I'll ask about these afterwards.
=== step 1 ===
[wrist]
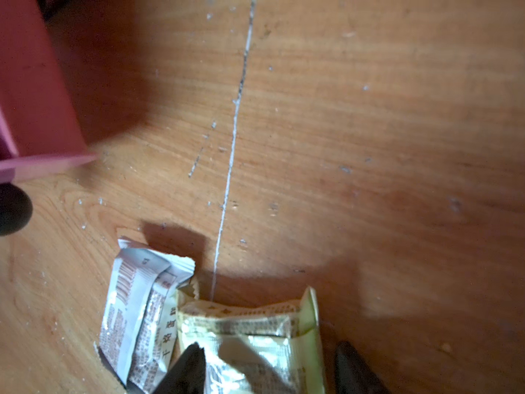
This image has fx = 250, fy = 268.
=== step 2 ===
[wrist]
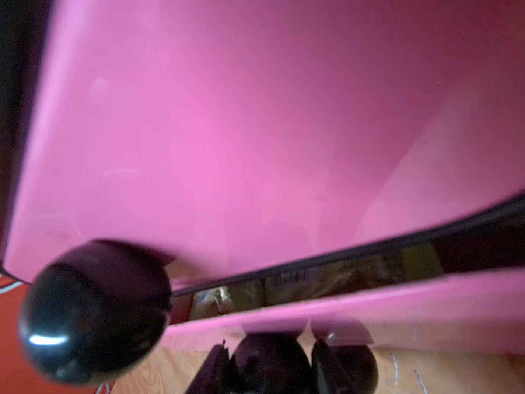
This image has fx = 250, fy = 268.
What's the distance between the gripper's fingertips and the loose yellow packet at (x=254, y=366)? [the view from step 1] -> 0.3 inches
